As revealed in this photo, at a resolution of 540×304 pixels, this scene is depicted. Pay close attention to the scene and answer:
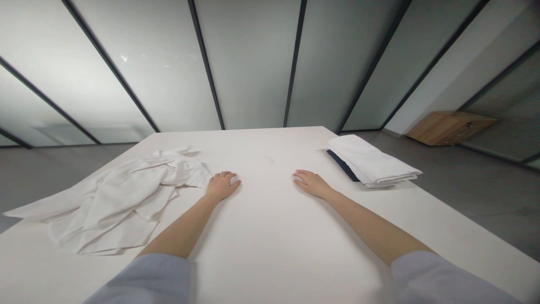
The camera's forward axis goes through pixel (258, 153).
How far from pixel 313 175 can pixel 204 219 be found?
14.69 inches

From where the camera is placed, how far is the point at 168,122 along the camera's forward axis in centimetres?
182.0

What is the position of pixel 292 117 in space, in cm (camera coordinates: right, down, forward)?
(51.9, -73.2, 202.8)

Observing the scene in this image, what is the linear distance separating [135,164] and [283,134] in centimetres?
74.2

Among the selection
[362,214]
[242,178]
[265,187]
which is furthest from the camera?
[242,178]

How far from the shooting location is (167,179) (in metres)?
0.439

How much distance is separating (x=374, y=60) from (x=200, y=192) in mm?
2482

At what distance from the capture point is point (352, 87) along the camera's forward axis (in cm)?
172.5

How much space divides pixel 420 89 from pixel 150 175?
346.9 centimetres

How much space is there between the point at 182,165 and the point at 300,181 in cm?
44.1

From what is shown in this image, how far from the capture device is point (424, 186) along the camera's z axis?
2.630 metres

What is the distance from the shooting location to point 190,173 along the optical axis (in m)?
0.480

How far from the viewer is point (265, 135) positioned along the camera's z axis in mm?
817

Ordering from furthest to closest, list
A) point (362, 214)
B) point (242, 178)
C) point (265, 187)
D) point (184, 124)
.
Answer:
point (184, 124), point (242, 178), point (265, 187), point (362, 214)

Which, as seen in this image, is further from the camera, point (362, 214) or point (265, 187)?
point (265, 187)

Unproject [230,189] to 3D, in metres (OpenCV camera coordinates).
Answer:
(-0.091, 0.157, 0.426)

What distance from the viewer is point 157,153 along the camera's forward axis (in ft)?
1.990

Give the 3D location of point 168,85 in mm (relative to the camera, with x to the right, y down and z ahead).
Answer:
(-1055, -1051, 1538)

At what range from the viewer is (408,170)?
410mm

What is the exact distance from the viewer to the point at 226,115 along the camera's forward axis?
6.382ft

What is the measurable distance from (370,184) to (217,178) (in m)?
0.512

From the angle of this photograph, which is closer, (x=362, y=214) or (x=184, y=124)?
(x=362, y=214)
